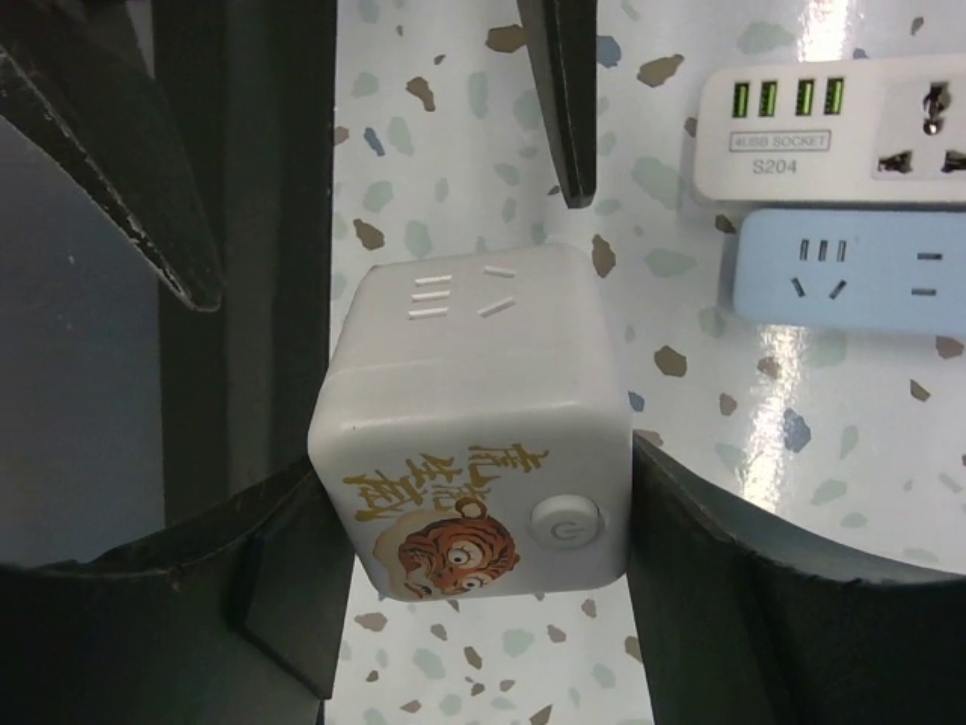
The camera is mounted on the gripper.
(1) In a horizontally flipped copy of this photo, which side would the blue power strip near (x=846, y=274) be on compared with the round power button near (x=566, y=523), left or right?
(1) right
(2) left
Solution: (2) left
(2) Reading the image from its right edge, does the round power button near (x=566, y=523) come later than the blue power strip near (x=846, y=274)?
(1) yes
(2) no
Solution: (1) yes
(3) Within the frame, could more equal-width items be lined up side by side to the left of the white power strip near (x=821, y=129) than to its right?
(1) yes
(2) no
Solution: (1) yes
